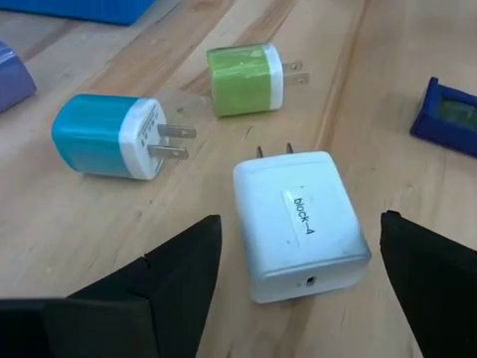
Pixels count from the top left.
### What's the distance from the claw tips to the white charger at (309, 255)? Give it in mm. A rough figure will do. Answer in a sentence.
The fingertips are 15mm from the white charger at (309, 255).

